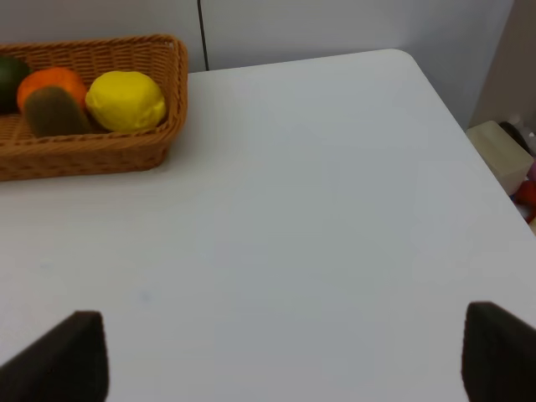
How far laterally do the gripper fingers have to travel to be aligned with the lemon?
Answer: 14.4 centimetres to the left
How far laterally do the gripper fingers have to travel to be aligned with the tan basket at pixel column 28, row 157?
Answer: 23.0 centimetres to the left
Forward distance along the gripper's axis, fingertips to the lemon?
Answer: 41.2 centimetres
